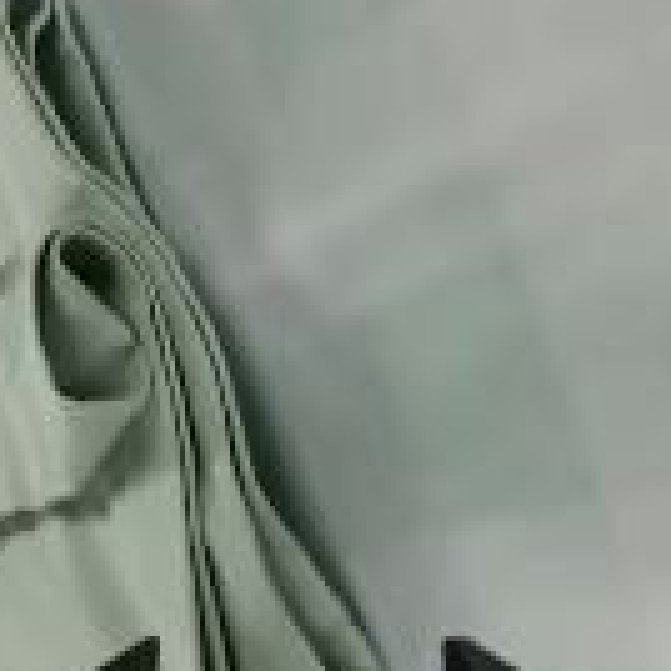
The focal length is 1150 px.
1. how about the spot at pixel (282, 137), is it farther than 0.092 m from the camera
Yes
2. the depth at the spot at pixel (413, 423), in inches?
~8.2 in
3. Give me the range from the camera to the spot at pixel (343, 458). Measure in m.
~0.222 m
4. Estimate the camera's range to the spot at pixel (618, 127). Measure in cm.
~17.1 cm
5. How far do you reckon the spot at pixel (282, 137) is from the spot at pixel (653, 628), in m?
~0.108 m
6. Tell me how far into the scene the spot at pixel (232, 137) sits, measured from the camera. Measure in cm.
~22.3 cm
